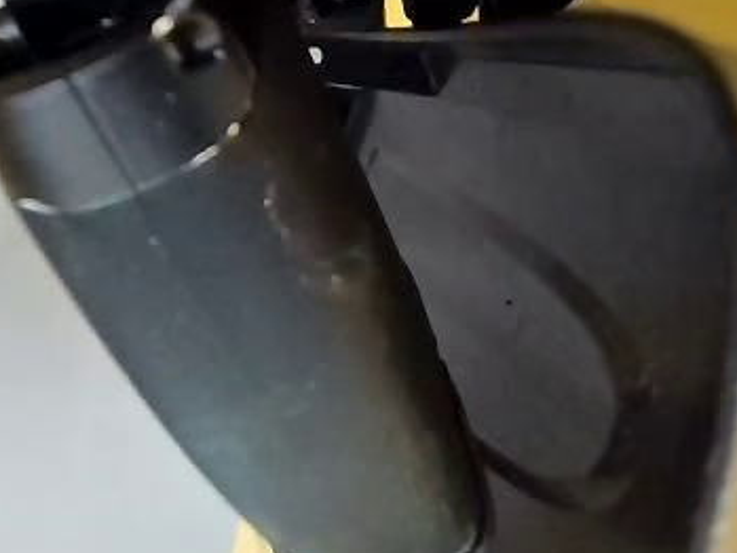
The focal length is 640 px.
what is distance between pixel [514, 532] and pixel [723, 543]
(Unit: cm) Return JSON.
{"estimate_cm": 3.7}
Relative to pixel [461, 551], how far back does pixel [478, 378] sit? (Unit: cm) Return JSON.
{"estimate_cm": 4.2}
Estimate, in the real 3D scene, the distance from pixel [700, 522] to pixel [461, 551]. (Unit: cm) Return JSON.
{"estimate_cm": 2.6}
How far does pixel [514, 532] lie from the point of view of this shot? (Unit: cm) Return JSON.
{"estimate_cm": 10.2}
Where along the depth axis is pixel [632, 326], counting from the camera? (Unit: cm) Return JSON.
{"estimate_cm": 8.4}
